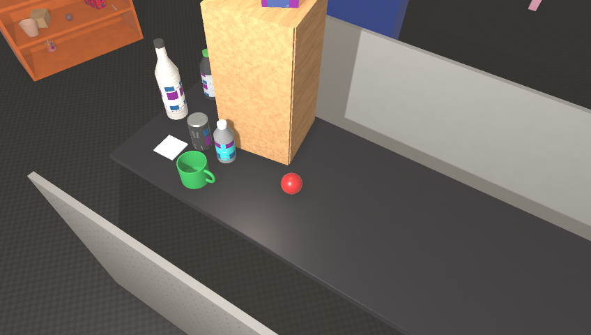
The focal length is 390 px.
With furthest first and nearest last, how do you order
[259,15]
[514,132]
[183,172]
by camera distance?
[514,132]
[183,172]
[259,15]

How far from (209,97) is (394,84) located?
0.710 meters

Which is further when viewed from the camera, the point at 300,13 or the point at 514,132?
the point at 514,132

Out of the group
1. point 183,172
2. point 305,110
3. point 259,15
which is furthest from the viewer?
point 305,110

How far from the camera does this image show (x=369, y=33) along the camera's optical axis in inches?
55.15

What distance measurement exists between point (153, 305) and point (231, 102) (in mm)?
890

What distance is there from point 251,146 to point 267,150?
60 mm

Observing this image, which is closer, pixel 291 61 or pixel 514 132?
pixel 291 61

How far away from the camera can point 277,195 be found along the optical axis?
1219mm

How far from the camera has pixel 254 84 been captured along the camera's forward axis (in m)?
1.080

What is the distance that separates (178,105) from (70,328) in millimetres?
1018

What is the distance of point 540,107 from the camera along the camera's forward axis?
4.093 feet

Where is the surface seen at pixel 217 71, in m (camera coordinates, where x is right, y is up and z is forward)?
(-0.221, 0.273, 1.099)

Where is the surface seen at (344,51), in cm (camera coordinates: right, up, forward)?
(19.2, 45.4, 151.0)

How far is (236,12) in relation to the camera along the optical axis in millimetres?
929

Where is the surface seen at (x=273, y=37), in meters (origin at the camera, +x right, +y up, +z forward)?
(-0.053, 0.315, 0.935)

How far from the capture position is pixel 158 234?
183.2cm

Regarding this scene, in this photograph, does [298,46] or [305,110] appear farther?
[305,110]

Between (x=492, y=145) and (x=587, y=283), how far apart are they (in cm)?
54.8

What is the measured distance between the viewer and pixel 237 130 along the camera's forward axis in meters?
1.263

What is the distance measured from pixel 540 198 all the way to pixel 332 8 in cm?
156.2

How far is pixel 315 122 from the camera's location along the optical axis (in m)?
1.425

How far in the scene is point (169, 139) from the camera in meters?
1.337
